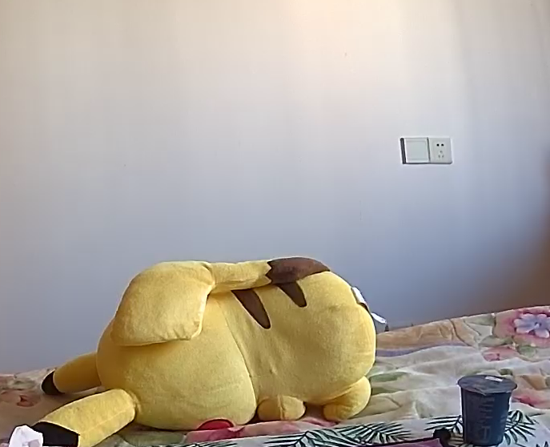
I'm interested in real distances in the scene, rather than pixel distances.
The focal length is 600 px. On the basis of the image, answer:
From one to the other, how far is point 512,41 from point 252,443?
1.762m

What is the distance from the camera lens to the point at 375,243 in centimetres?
185.6

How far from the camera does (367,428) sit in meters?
0.667

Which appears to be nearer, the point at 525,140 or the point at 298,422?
the point at 298,422

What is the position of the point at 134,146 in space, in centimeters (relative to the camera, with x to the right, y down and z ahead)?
(-40.9, -24.1, 175.2)

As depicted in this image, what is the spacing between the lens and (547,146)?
191.8cm

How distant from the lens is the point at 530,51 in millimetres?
1903

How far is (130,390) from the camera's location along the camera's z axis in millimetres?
714

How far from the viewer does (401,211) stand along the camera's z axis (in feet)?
6.109

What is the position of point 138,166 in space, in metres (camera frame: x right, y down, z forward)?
(-0.399, -0.179, 1.755)

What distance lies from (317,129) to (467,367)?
1.037 m

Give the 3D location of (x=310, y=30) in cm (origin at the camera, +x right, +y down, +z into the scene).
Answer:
(11.8, -61.0, 180.9)

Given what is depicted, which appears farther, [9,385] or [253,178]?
[253,178]

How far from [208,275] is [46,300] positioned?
1.123 metres

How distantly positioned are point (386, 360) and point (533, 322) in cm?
34.2

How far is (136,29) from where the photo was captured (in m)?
1.740

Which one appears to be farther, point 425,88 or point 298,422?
point 425,88

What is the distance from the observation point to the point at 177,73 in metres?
1.761

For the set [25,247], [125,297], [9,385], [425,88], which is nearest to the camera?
[125,297]

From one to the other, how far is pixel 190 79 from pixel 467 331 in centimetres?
111.1

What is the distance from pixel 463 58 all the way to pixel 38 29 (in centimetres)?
133.8

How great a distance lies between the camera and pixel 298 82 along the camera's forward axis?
1.810 m

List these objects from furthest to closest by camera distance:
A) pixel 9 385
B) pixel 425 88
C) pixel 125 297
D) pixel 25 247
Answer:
pixel 425 88
pixel 25 247
pixel 9 385
pixel 125 297
